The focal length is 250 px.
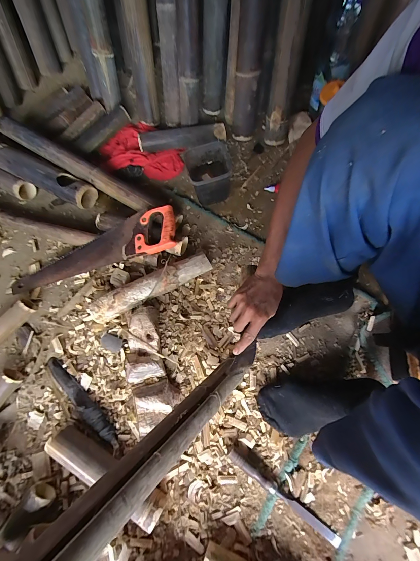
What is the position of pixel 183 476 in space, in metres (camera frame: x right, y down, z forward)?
(-0.054, 0.406, 0.526)

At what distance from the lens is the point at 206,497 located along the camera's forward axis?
1.673 feet

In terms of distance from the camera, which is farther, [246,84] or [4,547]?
[246,84]

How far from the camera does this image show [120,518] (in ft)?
0.928

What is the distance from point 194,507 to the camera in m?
0.507

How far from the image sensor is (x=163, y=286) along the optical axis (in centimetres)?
62.2

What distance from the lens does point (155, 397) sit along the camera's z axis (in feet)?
1.748

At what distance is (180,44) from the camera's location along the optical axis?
675mm

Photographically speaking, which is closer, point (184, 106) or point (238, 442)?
point (238, 442)

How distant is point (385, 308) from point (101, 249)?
0.719 m

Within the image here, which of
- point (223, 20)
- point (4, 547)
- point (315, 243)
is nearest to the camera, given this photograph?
point (315, 243)

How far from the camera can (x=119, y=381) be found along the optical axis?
601 millimetres

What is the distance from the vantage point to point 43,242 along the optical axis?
761 mm

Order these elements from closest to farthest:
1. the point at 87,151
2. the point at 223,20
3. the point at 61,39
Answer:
the point at 223,20 < the point at 87,151 < the point at 61,39

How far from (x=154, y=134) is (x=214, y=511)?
94.6cm

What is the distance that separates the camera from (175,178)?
0.797 metres

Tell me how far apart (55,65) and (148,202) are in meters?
0.804

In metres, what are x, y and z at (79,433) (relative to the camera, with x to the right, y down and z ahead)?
(-0.284, 0.331, 0.551)

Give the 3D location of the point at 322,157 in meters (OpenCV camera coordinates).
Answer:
(0.105, -0.114, 0.236)

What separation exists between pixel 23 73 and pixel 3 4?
0.176 m

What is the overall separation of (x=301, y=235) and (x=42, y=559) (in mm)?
434

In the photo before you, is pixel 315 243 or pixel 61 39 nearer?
pixel 315 243

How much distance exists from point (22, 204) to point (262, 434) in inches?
37.77
